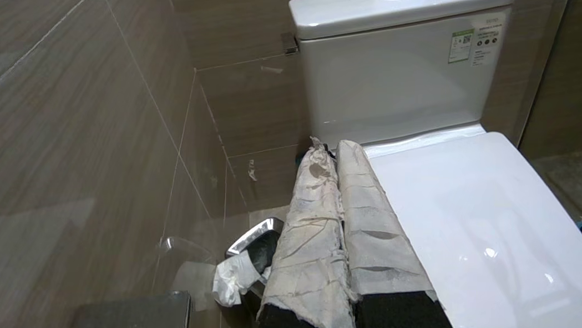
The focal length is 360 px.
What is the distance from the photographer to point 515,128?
119.1 centimetres

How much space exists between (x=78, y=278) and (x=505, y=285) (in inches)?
22.61

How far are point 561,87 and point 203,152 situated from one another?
1080 millimetres

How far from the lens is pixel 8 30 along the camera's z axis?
12.37 inches

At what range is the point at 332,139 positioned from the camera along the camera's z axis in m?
0.83

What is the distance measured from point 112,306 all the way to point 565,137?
57.07 inches

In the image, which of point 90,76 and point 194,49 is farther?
point 194,49

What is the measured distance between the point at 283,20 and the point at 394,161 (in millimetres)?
443

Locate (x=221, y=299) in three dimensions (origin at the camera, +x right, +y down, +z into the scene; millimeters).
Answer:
(-146, 286, 755)

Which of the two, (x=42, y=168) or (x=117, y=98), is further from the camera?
(x=117, y=98)

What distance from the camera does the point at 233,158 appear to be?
117.4cm

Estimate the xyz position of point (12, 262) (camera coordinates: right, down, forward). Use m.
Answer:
(-0.209, 0.073, 0.271)

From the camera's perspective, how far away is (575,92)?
111.0cm

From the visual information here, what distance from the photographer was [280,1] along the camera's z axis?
872 millimetres

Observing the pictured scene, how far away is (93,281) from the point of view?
14.30 inches

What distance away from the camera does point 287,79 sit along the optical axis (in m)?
1.01

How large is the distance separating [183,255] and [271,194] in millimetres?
696

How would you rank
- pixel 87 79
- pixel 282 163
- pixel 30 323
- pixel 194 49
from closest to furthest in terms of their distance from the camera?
1. pixel 30 323
2. pixel 87 79
3. pixel 194 49
4. pixel 282 163

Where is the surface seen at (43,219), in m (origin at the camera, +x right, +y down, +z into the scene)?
(-0.213, 0.048, 0.311)

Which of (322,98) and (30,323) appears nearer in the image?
(30,323)

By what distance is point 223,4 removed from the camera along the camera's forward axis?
85.8 cm

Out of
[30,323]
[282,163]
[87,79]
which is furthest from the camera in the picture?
[282,163]

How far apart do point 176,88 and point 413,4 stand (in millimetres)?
492
